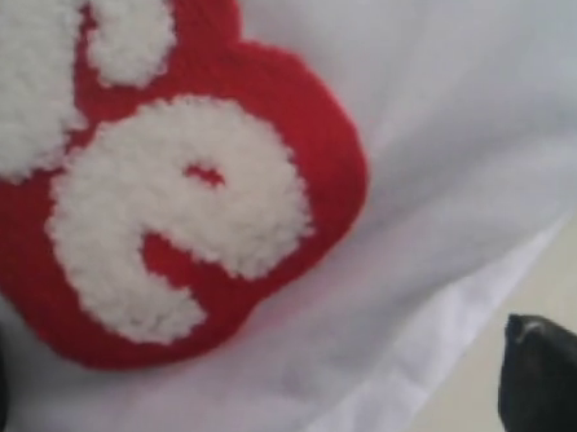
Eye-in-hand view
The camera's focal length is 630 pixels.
Depth reading at the logo near (x=91, y=136)? Maybe 10.7 cm.
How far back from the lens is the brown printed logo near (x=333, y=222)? I'd need a view that shows the brown printed logo, and this one doesn't.
Give me the range from the camera to the surface at (x=3, y=87). The depth is 10.1 cm.
Work out how far the surface at (x=309, y=60) is from the camera's viewpoint. The depth is 12.1 cm.
